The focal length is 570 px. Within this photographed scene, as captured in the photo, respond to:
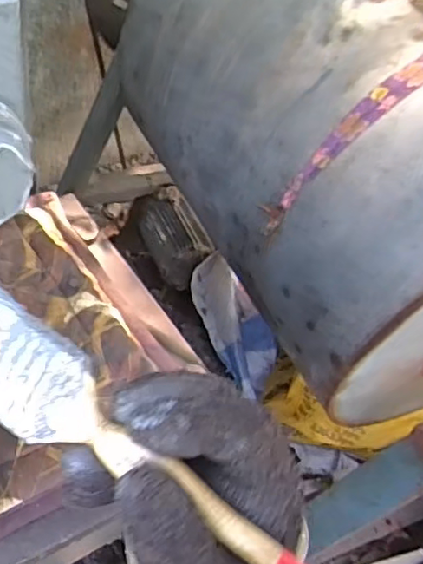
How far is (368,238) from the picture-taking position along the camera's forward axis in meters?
0.758

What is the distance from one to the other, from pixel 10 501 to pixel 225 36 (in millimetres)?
755

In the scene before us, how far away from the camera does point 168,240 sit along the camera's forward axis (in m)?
1.593

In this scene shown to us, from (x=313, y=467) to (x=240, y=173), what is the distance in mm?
769

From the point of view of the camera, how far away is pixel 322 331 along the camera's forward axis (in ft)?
2.605

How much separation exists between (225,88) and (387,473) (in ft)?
1.948

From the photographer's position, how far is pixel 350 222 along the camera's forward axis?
0.777 meters

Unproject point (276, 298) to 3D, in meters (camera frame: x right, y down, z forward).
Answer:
(0.085, 0.036, 0.861)

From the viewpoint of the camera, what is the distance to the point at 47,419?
0.730 feet

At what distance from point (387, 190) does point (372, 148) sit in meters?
0.057

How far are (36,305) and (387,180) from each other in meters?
0.432

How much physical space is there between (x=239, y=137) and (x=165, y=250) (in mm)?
726

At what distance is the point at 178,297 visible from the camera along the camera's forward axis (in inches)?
63.87

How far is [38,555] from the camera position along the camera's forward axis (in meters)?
0.420

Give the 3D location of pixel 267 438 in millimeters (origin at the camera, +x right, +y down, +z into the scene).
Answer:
(20, 60, 213)

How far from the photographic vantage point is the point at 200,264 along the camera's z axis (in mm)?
1521

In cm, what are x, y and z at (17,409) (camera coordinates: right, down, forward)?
(-8.1, 5.3, 22.4)

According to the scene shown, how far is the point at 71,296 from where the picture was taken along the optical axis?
0.599 m
